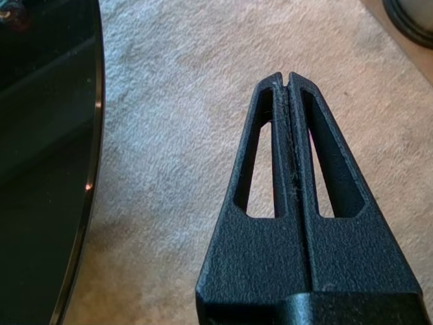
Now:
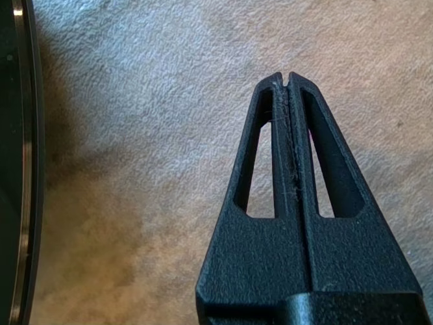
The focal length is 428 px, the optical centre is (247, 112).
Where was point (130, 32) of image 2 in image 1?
[142, 119]
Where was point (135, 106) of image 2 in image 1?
[142, 182]
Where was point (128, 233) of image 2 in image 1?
[128, 304]
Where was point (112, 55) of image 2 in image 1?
[125, 139]
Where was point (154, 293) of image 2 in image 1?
out of view
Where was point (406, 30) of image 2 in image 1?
[375, 118]
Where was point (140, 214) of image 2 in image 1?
[140, 285]
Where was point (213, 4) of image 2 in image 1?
[212, 97]
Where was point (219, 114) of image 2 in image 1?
[216, 190]
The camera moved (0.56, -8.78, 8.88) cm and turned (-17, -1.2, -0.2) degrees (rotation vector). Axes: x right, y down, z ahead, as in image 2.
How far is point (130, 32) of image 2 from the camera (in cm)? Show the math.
Match in image 1: (142, 119)
Lens distortion: small
With the camera's turn undone = (142, 119) rotated by (17, 1.2, 0.2) degrees = (148, -11)
Shift in y = -11 - 32 = -43 px
Pixels from centre = -11 - 112 = -123 px
Depth = (focal length * move down - pixels from centre * move ahead) / shift = (428 * (-8.78) - (-123) * 8.88) / (-43) = (-3757.84 - (-1092.24)) / (-43) = -2665.6 / (-43) = 62.0 cm
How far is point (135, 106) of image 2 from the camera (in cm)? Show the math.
Match in image 1: (142, 182)
Lens distortion: small
With the camera's turn undone = (142, 182) rotated by (17, 1.2, 0.2) degrees = (152, 54)
Shift in y = 54 - 106 = -52 px
Pixels from centre = 54 - 112 = -58 px
Depth = (focal length * move down - pixels from centre * move ahead) / shift = (428 * (-8.78) - (-58) * 8.88) / (-52) = (-3757.84 - (-515.04)) / (-52) = -3242.8 / (-52) = 62.4 cm
